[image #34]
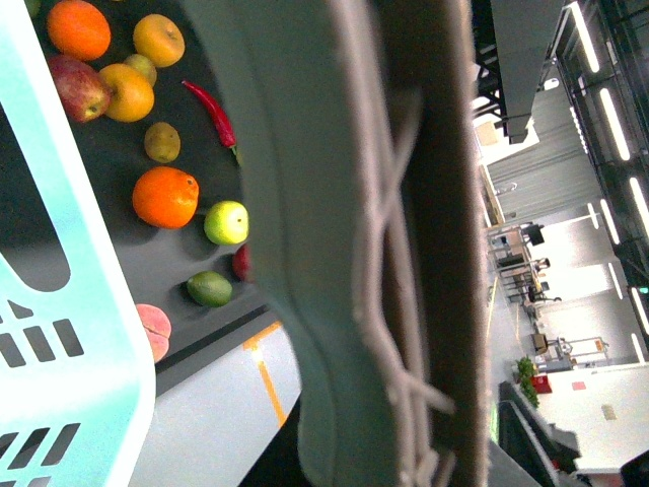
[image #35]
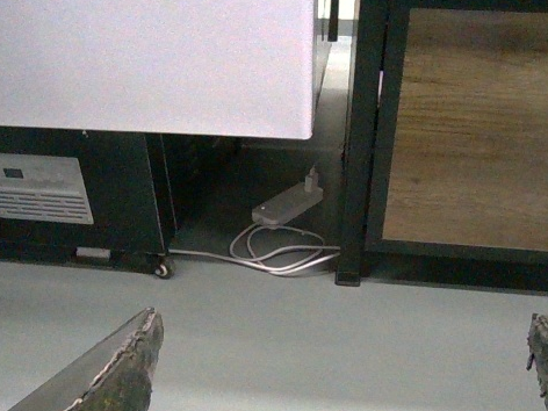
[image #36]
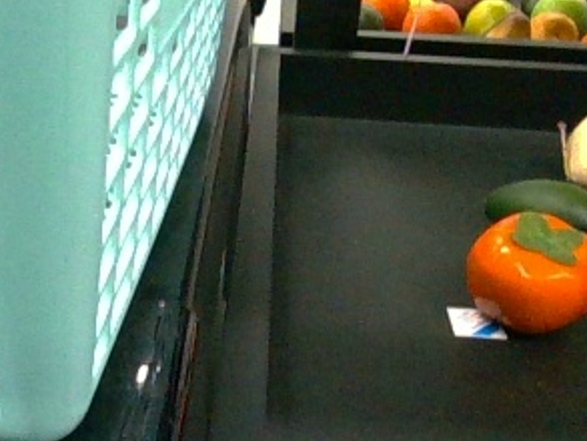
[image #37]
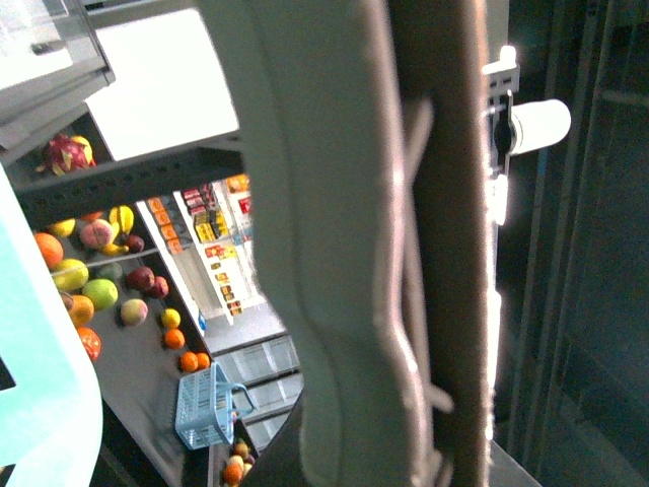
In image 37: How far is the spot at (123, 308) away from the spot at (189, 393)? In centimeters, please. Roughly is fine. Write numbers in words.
Forty-seven centimetres.
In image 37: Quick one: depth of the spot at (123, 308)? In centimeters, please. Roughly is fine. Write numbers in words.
One hundred twenty-four centimetres.
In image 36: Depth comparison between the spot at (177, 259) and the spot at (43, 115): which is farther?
The spot at (177, 259).
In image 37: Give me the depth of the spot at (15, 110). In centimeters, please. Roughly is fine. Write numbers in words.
Seventy-one centimetres.
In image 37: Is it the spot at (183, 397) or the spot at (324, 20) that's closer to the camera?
The spot at (324, 20).
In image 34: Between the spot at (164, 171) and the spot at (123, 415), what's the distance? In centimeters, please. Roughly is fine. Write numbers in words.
Forty-four centimetres.
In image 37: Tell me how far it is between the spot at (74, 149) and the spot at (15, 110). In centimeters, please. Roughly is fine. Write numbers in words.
Thirty-six centimetres.
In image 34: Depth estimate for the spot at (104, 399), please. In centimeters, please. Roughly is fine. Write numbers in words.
Twenty-two centimetres.
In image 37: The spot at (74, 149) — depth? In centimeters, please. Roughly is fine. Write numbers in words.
One hundred five centimetres.
